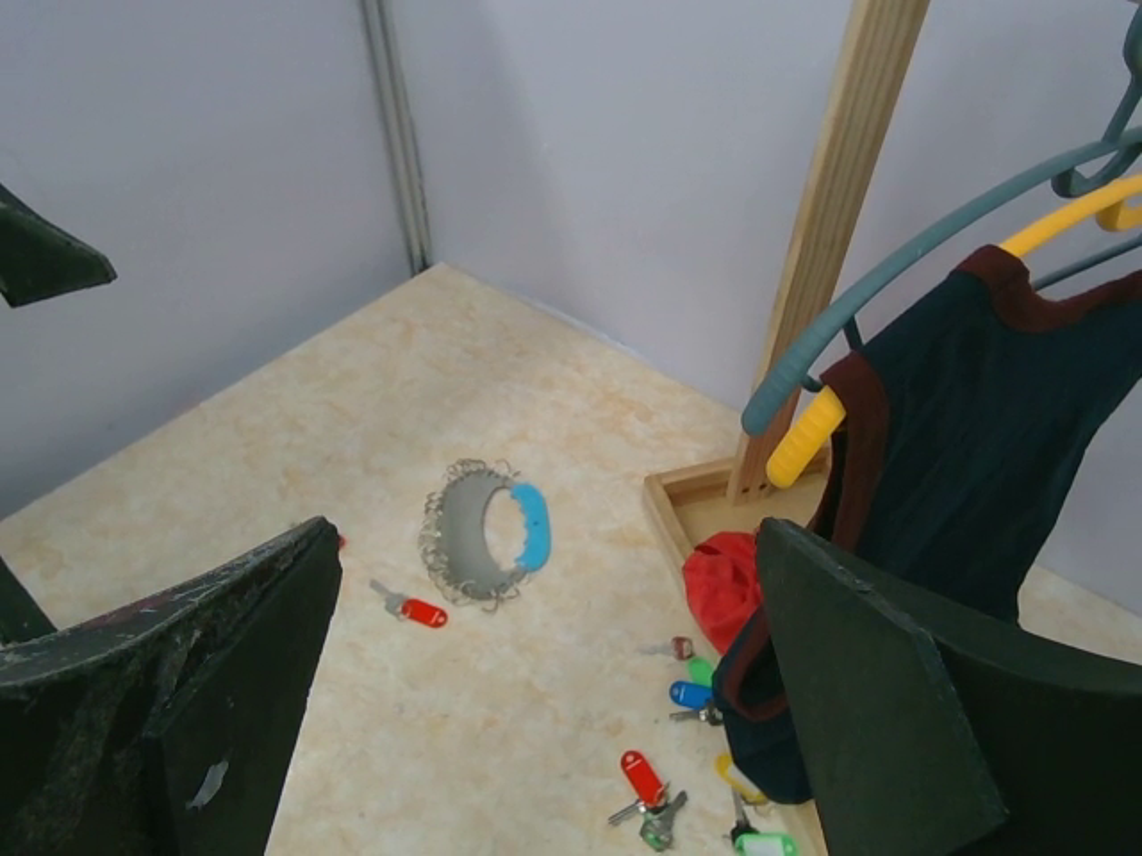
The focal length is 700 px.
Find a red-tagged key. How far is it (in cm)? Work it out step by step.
Position in the image: (645, 780)
Edge pixels: (624, 753), (659, 802)
Apparent size = √((659 − 624)² + (802 − 753)²) = 60 px
Physical size ≈ 4.8 cm
Depth = focal length × physical size / apparent size = 700 × 4.8 / 60 = 56.0 cm
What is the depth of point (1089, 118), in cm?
51.4
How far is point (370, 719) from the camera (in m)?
0.626
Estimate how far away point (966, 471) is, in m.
0.396
